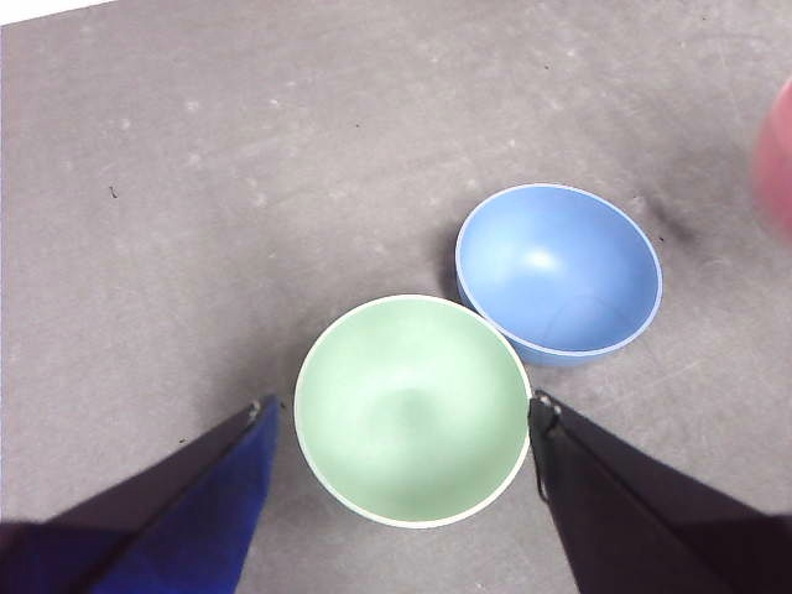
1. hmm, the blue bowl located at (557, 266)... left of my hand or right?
My answer: right.
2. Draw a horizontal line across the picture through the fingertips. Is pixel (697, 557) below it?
Yes.
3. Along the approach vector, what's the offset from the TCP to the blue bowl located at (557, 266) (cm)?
About 34 cm, forward only.
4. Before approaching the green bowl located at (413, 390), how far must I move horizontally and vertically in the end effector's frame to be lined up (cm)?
Move the gripper 1 cm to the right and 14 cm down.
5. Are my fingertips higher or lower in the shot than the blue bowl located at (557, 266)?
The fingertips are lower in the shot.
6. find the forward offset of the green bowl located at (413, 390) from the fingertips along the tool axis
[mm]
It's 260 mm.
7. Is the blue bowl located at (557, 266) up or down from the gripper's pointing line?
For pointing at the blue bowl located at (557, 266), the required vertical shift in gripper coordinates is down.
